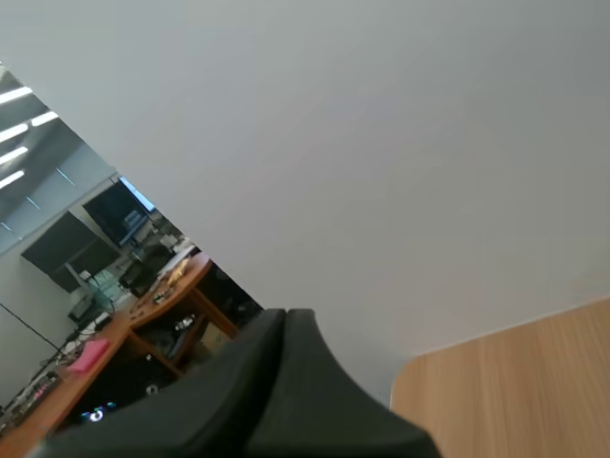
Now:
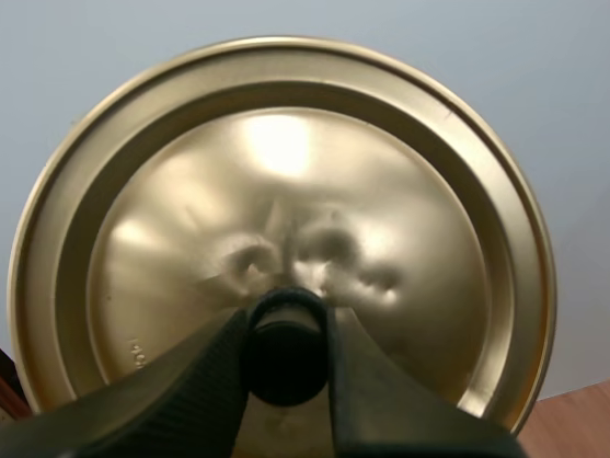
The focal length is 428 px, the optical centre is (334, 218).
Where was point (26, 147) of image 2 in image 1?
[146, 14]
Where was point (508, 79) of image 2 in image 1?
out of view
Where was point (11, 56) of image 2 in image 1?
out of view
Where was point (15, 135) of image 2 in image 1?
[135, 3]
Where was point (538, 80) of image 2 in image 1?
out of view
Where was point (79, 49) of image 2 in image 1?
out of view
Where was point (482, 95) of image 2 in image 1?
out of view
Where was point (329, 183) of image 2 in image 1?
out of view
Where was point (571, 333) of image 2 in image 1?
out of view
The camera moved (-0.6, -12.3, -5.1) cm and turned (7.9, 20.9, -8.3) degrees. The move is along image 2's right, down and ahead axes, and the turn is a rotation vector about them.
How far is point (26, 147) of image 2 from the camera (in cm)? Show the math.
Match in image 1: (146, 14)
Lens distortion: small
With the camera's turn undone = (146, 14) rotated by (-7.9, -20.9, 8.3) degrees = (-26, 0)
Parallax in y = 0 - 147 = -147 px
Pixels from centre = 0 - 218 = -218 px
Depth = (focal length * move down - pixels from centre * move ahead) / parallax = (428 * (-12.3) - (-218) * (-5.1)) / (-147) = (-5264.4 - 1111.8) / (-147) = -6376.2 / (-147) = 43.4 cm
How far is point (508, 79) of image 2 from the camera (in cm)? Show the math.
Match in image 1: out of view, so can't triangulate
Depth by eye ≈ 42.6 cm
